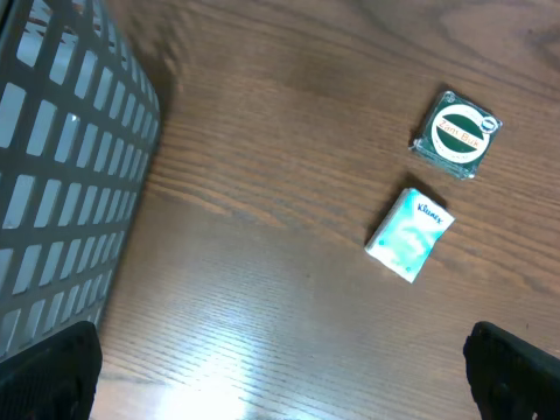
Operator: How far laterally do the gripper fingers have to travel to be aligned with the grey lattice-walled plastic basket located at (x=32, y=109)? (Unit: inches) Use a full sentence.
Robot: The side offset from the fingertips to the grey lattice-walled plastic basket located at (x=32, y=109) works out to 4.4 inches left.
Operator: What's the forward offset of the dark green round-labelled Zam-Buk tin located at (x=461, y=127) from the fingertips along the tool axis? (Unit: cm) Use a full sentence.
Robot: Moving straight along its axis, the tool tip reaches the level of the dark green round-labelled Zam-Buk tin located at (x=461, y=127) after 28.6 centimeters.
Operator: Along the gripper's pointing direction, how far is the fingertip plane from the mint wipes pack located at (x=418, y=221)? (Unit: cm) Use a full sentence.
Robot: The approach-axis offset between the TCP and the mint wipes pack located at (x=418, y=221) is 23.8 centimeters.
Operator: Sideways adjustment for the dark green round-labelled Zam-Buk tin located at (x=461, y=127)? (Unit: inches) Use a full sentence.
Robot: For the fingers to line up with the dark green round-labelled Zam-Buk tin located at (x=461, y=127), the hand should shift 6.8 inches right.
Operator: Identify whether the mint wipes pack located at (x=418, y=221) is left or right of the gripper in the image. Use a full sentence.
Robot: The lateral correction needed for the mint wipes pack located at (x=418, y=221) is to the right.
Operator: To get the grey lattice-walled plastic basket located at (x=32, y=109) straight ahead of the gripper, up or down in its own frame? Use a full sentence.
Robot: For pointing at the grey lattice-walled plastic basket located at (x=32, y=109), the required vertical shift in gripper coordinates is up.
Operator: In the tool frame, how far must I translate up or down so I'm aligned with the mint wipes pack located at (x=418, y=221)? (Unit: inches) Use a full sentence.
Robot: The up/down offset of the mint wipes pack located at (x=418, y=221) from the tool axis, in gripper coordinates, is 3.5 inches down.
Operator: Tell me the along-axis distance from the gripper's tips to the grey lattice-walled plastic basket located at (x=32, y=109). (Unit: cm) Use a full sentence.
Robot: The axial distance from the jaws to the grey lattice-walled plastic basket located at (x=32, y=109) is 10.1 centimeters.
